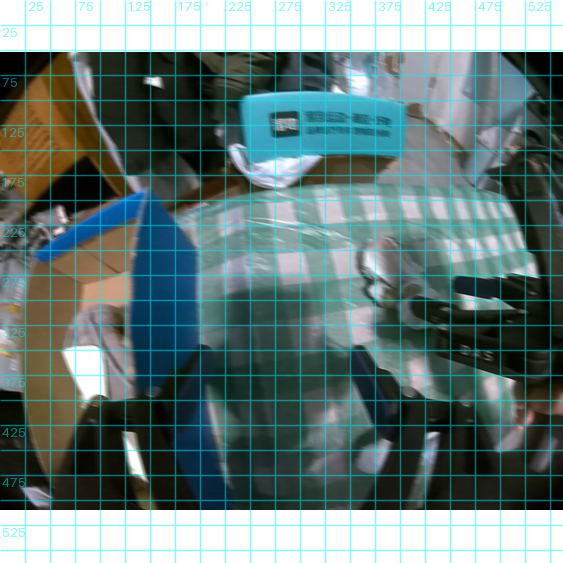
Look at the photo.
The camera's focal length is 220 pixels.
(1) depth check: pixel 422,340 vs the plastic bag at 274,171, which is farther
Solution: The plastic bag at 274,171
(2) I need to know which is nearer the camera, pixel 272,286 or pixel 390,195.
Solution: Pixel 272,286
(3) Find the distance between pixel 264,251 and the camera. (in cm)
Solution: 22 cm
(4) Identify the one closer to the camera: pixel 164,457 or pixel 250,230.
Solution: Pixel 164,457
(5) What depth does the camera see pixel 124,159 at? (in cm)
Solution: 31 cm
